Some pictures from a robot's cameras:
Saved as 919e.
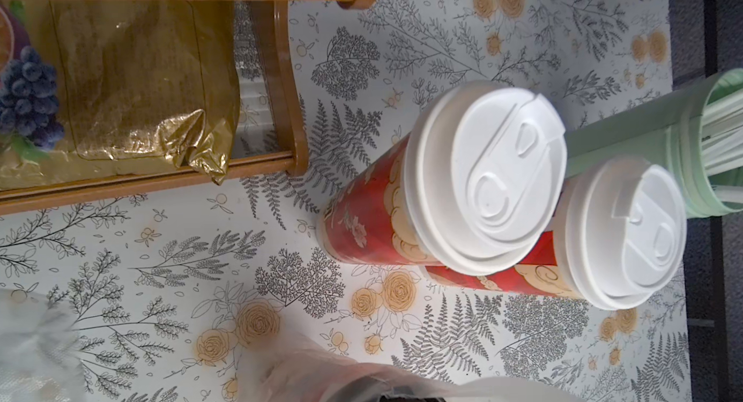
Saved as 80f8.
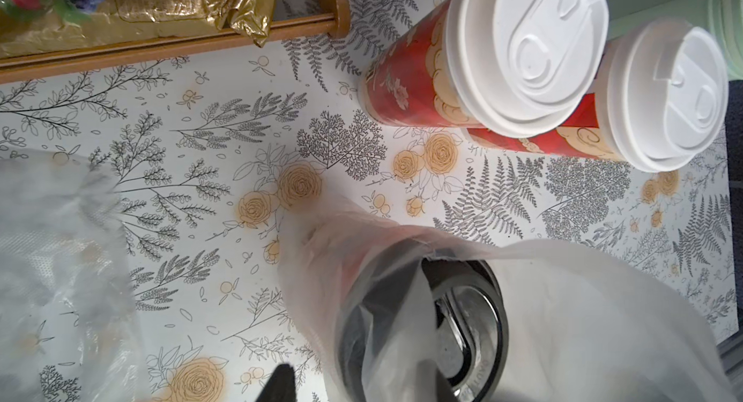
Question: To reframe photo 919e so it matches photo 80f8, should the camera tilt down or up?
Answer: down

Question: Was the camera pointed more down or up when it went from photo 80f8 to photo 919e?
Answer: up

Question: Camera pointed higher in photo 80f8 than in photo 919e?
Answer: no

